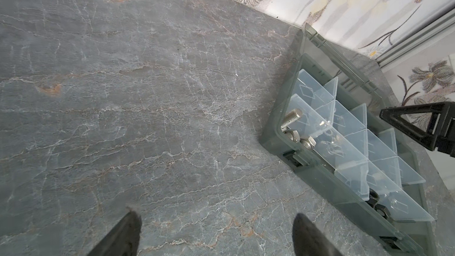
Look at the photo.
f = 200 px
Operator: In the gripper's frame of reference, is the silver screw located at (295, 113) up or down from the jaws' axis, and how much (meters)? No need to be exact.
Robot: down: 0.04 meters
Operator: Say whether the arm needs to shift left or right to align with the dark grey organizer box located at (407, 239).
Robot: right
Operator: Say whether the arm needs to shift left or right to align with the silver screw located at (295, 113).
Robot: right
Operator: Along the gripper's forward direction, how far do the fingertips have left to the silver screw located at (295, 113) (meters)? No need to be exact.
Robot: 0.18 meters
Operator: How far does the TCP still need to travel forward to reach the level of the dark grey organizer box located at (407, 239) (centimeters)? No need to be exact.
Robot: 10 centimeters
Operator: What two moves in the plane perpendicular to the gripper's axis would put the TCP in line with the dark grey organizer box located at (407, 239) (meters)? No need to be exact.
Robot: right: 0.26 meters / down: 0.18 meters
